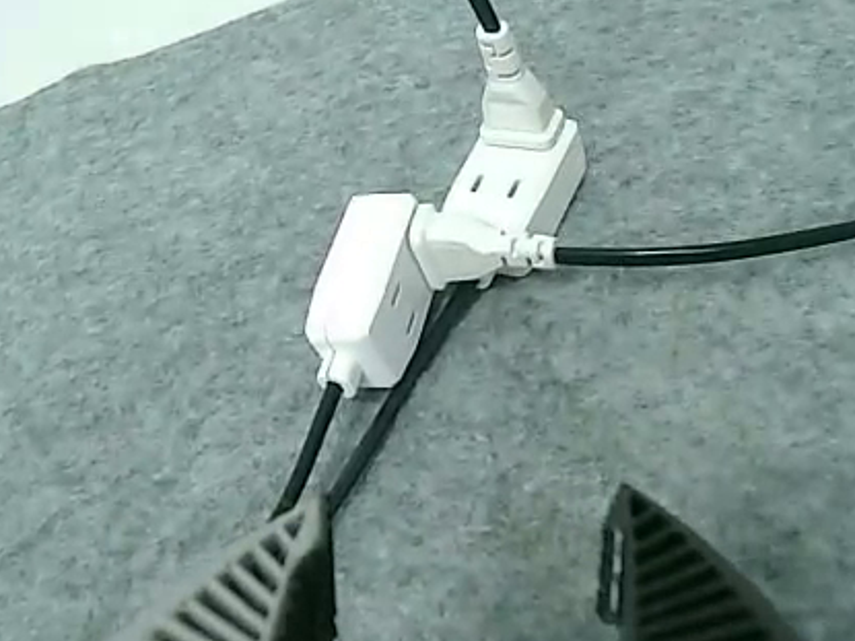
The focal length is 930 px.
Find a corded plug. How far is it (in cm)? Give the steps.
Location: (373, 295)
Edge pixels: (340, 387), (408, 194)
Apparent size = √((408 − 340)² + (387 − 194)²) = 205 px
Physical size ≈ 5.6 cm
Distance from the camera = focal length × physical size ÷ apparent size = 930 × 5.6 ÷ 205 = 25.4 cm
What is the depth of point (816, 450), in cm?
21.3
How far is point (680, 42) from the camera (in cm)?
32.5
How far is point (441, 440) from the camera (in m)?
0.24
